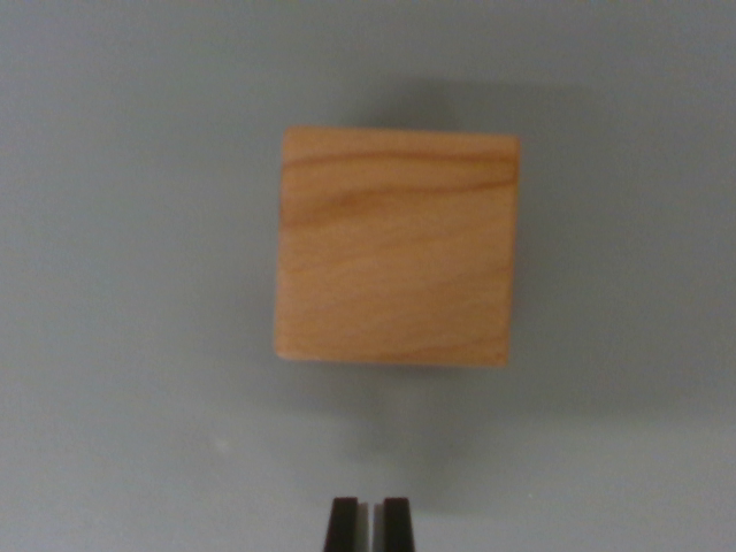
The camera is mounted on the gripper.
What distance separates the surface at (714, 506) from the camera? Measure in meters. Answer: 0.177 meters
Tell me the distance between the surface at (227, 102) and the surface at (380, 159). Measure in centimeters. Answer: 5.8 centimeters
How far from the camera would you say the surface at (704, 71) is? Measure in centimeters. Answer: 17.5 centimeters
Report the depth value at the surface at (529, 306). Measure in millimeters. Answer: 174 millimeters
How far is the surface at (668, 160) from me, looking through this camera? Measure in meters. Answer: 0.175 meters
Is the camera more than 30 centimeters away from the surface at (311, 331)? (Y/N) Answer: N
